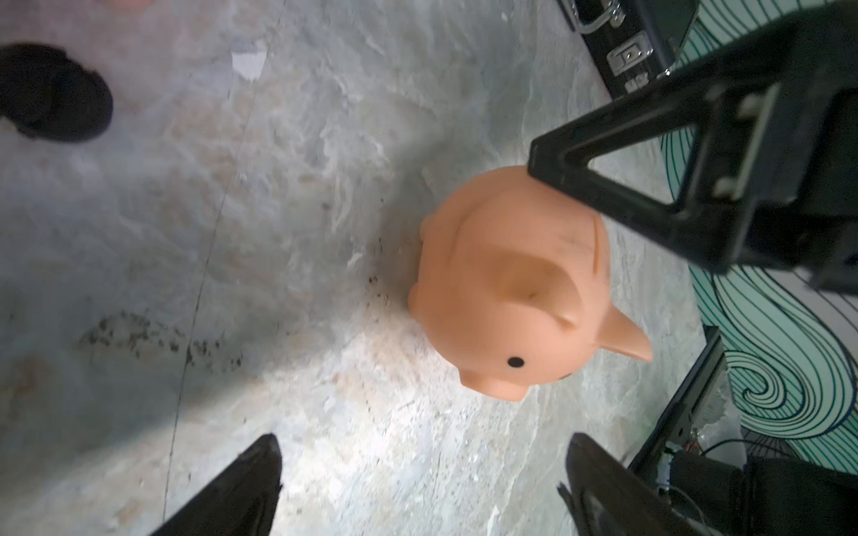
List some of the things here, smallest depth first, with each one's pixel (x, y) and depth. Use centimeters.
1. orange piggy bank: [511, 288], 12.8 cm
2. black case: [632, 43], 34.0 cm

